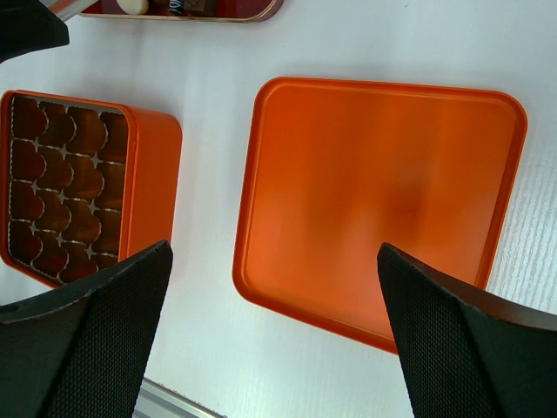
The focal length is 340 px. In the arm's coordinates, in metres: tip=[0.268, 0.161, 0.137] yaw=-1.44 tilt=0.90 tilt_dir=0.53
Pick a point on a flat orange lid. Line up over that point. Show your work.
Flat orange lid: pixel (383, 192)
Going straight down, the gripper lands at: (346, 222)
Offset right in the image: about 0.027 m
Offset up in the image: about 0.023 m
Image right, in the arm's axes = (cos(yaw), sin(yaw)) = (cos(-1.44), sin(-1.44)) = (0.130, -0.991)
Image up, in the arm's axes = (-sin(yaw), cos(yaw)) = (0.991, 0.130)
Move = offset right * image right + offset up * image up = 0.027 * (0.130, -0.991) + 0.023 * (0.991, 0.130) = (0.026, -0.024) m
Goal = tip + move = (0.268, 0.161) + (0.026, -0.024) = (0.294, 0.137) m
Length of the move = sqrt(0.026^2 + (-0.024)^2) = 0.035 m
Lined up to begin with (within 0.02 m)? 0.035 >= 0.02, so no
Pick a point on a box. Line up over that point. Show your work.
Box: pixel (152, 174)
Going straight down, the gripper lands at: (346, 222)
Offset right in the image: about -0.160 m
Offset up in the image: about 0.036 m
Image right, in the arm's axes = (cos(yaw), sin(yaw)) = (cos(-1.44), sin(-1.44)) = (0.130, -0.991)
Image up, in the arm's axes = (-sin(yaw), cos(yaw)) = (0.991, 0.130)
Move = offset right * image right + offset up * image up = -0.160 * (0.130, -0.991) + 0.036 * (0.991, 0.130) = (0.015, 0.163) m
Goal = tip + move = (0.268, 0.161) + (0.015, 0.163) = (0.283, 0.324) m
Length of the move = sqrt(0.015^2 + 0.163^2) = 0.164 m
Lined up to begin with (within 0.02 m)? 0.164 >= 0.02, so no
